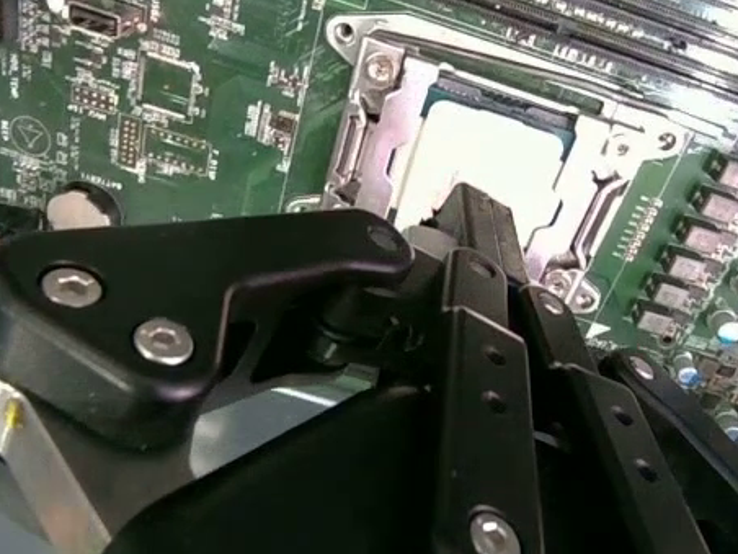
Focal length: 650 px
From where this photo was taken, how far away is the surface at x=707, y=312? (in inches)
Looks like 7.8 inches.

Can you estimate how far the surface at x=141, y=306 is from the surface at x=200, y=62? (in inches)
5.0 inches

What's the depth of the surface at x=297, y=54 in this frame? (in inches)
It's roughly 7.0 inches from the lens.

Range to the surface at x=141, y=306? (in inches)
I'd estimate 3.0 inches.

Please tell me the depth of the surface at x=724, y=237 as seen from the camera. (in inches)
7.3 inches or so.

